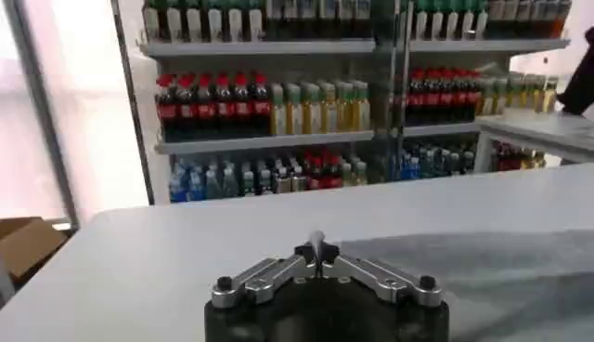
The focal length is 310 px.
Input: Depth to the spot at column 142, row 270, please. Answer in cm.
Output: 34 cm
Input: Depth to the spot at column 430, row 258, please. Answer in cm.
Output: 35 cm
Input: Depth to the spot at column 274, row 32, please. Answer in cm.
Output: 119 cm
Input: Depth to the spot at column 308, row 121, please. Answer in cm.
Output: 128 cm
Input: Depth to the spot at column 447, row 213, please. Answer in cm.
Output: 45 cm
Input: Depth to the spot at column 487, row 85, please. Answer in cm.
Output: 141 cm
